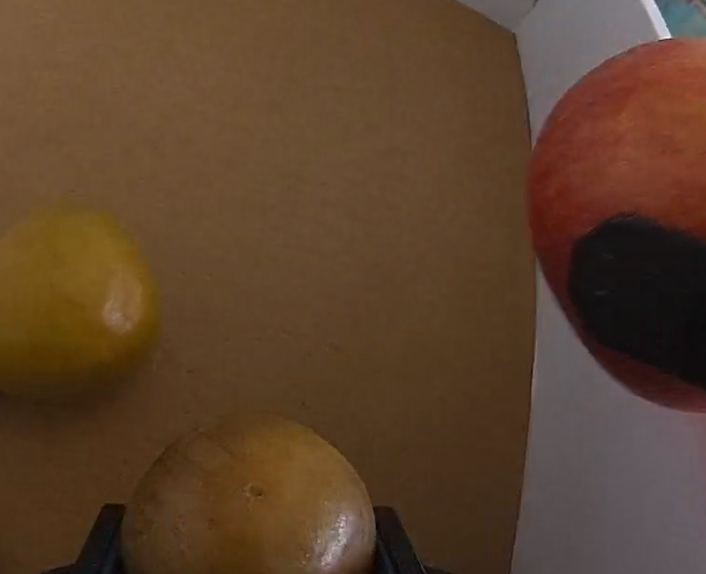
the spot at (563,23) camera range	26.4 centimeters
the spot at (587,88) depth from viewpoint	8.1 centimeters
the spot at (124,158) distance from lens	17.5 centimeters
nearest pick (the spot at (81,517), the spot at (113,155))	the spot at (81,517)
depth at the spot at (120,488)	13.5 centimeters
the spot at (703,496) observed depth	12.1 centimeters
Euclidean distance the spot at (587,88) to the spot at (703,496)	10.5 centimeters
